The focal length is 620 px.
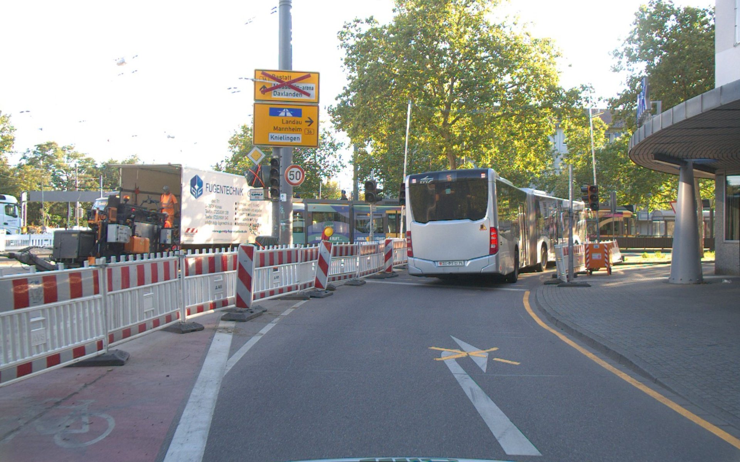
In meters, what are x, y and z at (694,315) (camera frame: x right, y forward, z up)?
(5.39, 10.52, -1.42)

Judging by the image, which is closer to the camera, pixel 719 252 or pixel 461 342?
pixel 461 342

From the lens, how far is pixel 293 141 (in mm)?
18042

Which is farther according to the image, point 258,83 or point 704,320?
point 258,83

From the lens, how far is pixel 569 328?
1005 centimetres

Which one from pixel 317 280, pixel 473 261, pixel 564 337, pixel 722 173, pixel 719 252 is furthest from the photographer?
pixel 719 252

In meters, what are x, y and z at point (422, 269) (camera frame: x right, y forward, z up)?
(1.24, 16.35, -1.05)

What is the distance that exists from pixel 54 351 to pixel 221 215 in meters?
17.3

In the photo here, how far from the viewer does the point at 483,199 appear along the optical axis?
1599 cm

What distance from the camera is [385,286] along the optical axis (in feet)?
55.3

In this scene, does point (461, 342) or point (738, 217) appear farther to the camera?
point (738, 217)

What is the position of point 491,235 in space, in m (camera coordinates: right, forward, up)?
(2.93, 15.82, -0.19)

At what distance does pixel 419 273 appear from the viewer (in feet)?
53.8

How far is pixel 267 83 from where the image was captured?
1796 cm

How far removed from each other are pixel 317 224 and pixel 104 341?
107 ft

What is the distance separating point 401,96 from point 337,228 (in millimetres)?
12546

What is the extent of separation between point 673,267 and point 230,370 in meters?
14.0

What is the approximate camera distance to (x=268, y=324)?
9.62 meters

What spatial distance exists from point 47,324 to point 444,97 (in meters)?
28.1

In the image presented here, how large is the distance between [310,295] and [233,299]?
313 cm

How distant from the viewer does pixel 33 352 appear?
5.65 meters

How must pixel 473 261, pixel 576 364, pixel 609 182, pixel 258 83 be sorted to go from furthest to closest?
pixel 609 182, pixel 258 83, pixel 473 261, pixel 576 364

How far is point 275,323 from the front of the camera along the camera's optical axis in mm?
9823
